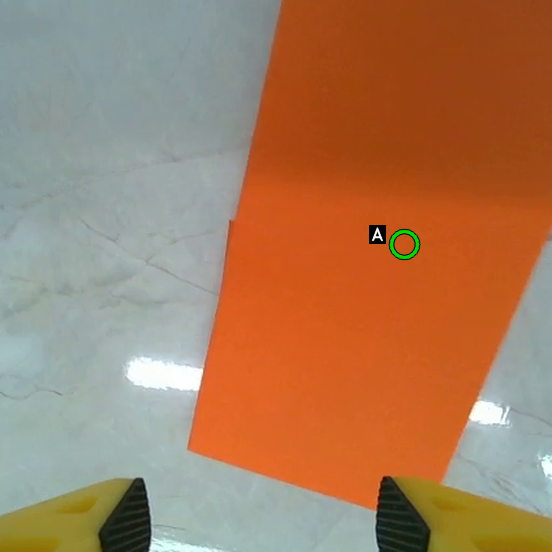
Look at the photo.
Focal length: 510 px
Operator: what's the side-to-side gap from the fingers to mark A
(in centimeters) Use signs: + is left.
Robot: -4.8
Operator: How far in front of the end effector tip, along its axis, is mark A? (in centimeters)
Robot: 9.4
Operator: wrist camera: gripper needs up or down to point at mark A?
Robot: up
